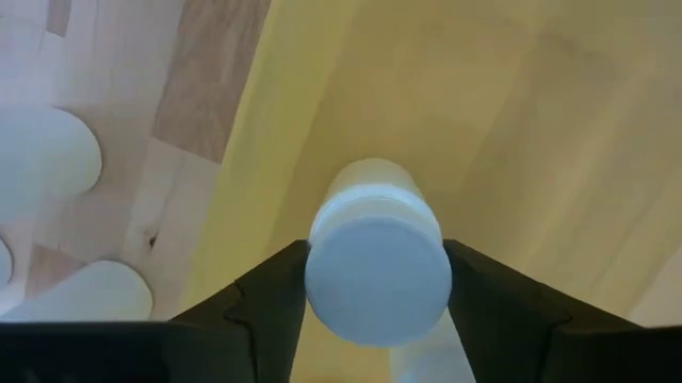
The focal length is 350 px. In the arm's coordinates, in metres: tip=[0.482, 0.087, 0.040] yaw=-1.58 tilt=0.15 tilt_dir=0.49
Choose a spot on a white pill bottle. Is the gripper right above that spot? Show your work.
White pill bottle: pixel (374, 255)
Going straight down, the gripper lands at: (376, 253)
Error right in the image ≈ -0.001 m
Error up in the image ≈ 0.010 m
Image right, in the arm's axes = (cos(yaw), sin(yaw)) = (cos(-1.58), sin(-1.58)) = (-0.009, -1.000)
Image up, in the arm's axes = (-sin(yaw), cos(yaw)) = (1.000, -0.009)
Move = error right × image right + error up × image up = -0.001 × (-0.009, -1.000) + 0.010 × (1.000, -0.009) = (0.010, 0.001) m
New position = tip + move = (0.482, 0.087) + (0.010, 0.001) = (0.492, 0.088) m
Length of the move = √(0.010² + 0.001²) = 0.010 m
Lined up (within 0.02 m)? 0.010 < 0.02, so yes
